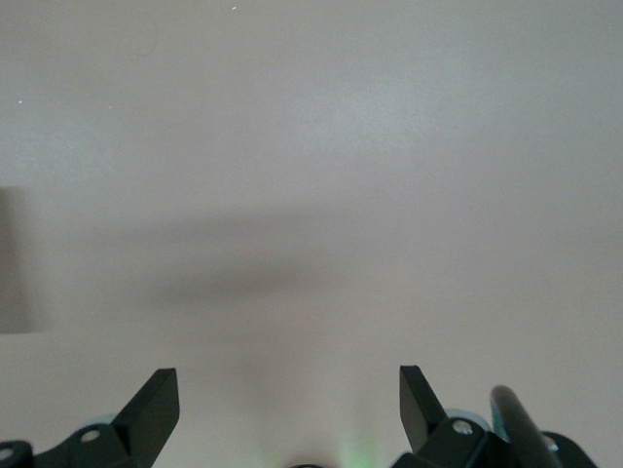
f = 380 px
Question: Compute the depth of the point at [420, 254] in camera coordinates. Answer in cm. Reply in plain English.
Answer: Seen from the camera, the point at [420, 254] lies at a depth of 61.7 cm.

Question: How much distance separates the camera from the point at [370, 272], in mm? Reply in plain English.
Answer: The point at [370, 272] lies at roughly 624 mm from the camera.

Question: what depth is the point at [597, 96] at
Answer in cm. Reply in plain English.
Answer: From where the picture was taken, the point at [597, 96] is about 56.1 cm away.

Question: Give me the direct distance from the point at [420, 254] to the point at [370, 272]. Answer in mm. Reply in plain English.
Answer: The segment joining the point at [420, 254] and the point at [370, 272] has a length of 86 mm.

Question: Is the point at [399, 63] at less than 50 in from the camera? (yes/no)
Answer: Yes

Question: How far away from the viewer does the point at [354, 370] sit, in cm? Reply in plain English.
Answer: Along the camera's viewing axis, the point at [354, 370] is 66.1 cm out.

